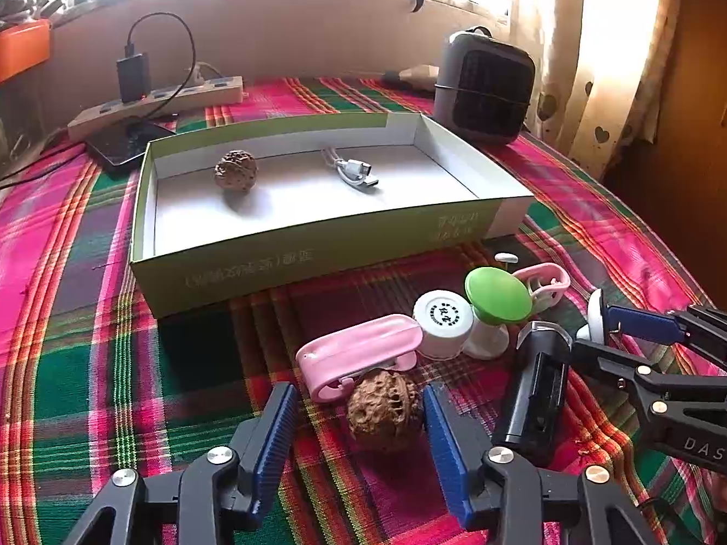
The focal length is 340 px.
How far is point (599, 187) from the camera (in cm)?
35.9
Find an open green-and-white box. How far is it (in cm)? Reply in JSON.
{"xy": [229, 277], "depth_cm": 14.3}
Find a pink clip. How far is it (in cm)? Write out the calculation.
Location: (359, 347)
Opposite edges: (302, 380), (421, 329)
Size in pixels = sqrt((421 - 302)^2 + (380 - 329)^2) = 129 px
True size ≈ 4.9 cm
Depth = focal length * true size / size in pixels = 340 * 4.9 / 129 = 12.9 cm
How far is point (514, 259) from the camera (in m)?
0.164
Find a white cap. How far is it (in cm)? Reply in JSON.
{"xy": [442, 320], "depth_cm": 14.0}
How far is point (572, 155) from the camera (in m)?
0.776
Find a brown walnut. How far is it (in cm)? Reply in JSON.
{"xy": [385, 417], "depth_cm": 10.6}
